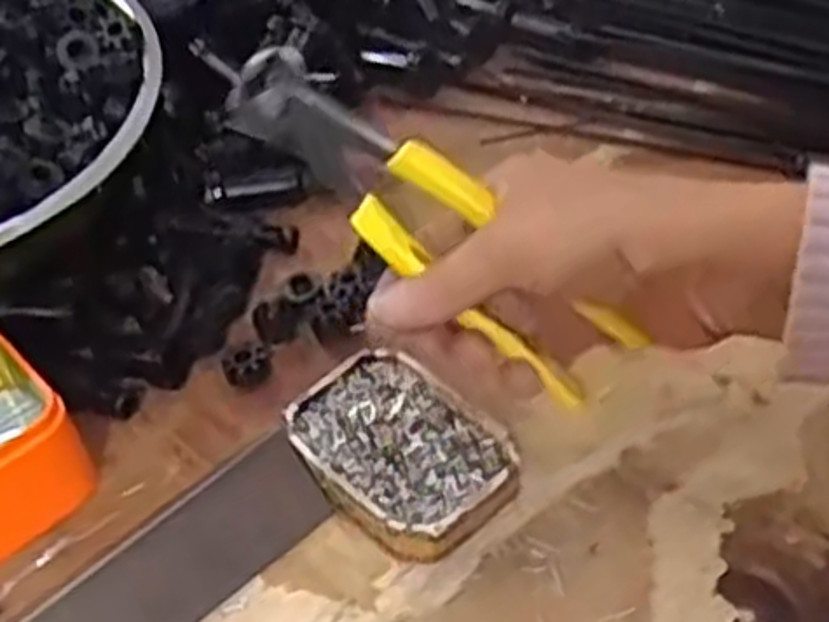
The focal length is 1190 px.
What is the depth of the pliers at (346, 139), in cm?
41.8
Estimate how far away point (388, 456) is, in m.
0.448
